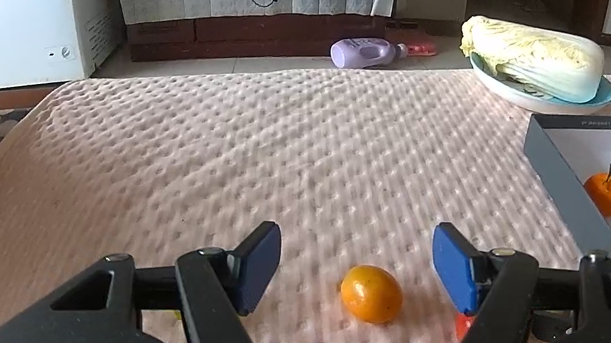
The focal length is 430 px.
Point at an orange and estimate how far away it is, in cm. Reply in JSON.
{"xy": [369, 292], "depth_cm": 22.8}
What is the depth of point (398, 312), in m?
0.23
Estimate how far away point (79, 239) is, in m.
0.26
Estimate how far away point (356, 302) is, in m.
0.23
